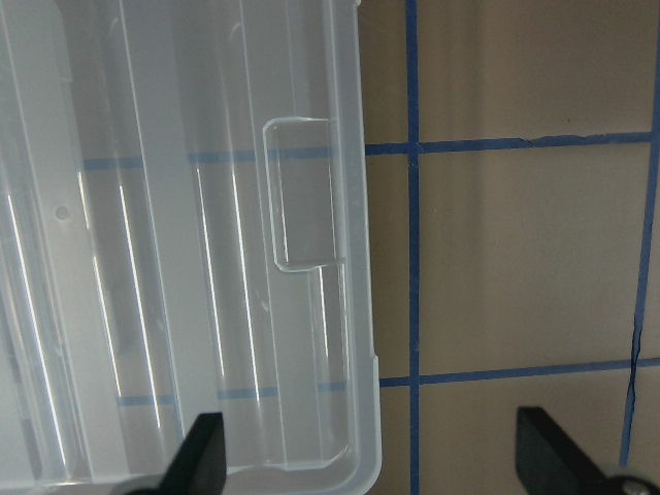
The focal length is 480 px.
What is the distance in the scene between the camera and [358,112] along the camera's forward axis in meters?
0.305

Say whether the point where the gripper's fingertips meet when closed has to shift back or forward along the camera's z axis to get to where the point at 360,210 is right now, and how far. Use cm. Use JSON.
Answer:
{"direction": "forward", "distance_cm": 14.9}

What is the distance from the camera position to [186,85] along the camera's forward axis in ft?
1.398

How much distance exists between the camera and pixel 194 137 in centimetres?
43.6

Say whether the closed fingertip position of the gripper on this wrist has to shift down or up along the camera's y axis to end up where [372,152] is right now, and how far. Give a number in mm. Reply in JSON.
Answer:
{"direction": "up", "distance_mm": 147}

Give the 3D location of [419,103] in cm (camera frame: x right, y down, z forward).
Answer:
(8.0, -13.3, 44.3)

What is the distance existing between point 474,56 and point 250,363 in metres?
0.357

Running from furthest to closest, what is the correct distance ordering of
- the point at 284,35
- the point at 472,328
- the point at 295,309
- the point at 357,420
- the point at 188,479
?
1. the point at 472,328
2. the point at 295,309
3. the point at 284,35
4. the point at 357,420
5. the point at 188,479

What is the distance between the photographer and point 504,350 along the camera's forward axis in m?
0.504

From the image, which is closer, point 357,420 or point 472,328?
point 357,420

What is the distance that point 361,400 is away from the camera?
315mm

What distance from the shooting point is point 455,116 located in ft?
1.468

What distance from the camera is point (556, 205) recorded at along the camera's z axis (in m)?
0.473

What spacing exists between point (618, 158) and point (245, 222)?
1.200 feet

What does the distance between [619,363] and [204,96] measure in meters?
0.506

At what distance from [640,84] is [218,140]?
0.402 m

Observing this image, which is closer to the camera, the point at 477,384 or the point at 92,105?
the point at 92,105

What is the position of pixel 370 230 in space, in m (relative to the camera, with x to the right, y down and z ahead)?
(0.037, -0.017, 0.466)

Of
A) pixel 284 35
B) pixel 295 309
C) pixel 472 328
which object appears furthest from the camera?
pixel 472 328

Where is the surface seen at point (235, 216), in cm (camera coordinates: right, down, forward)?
(-9.0, -2.9, 44.6)

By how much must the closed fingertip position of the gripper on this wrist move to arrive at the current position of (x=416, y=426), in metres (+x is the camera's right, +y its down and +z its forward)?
(0.079, 0.135, 0.357)

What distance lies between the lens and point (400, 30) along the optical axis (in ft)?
1.404

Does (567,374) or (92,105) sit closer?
(92,105)

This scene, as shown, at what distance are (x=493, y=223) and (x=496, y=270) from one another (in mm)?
49

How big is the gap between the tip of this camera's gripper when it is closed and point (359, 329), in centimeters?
14.4

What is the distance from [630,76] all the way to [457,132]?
0.173 metres

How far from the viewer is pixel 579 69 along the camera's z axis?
44.5 cm
